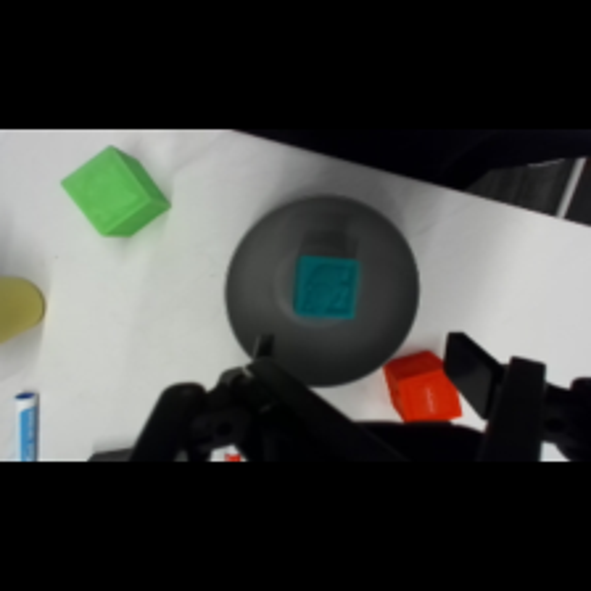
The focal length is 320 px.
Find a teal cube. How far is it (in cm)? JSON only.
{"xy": [325, 288], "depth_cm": 28.9}
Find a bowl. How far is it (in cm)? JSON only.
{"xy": [265, 265], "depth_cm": 33.2}
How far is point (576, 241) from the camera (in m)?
0.352
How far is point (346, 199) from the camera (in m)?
0.286
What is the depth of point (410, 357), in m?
0.355
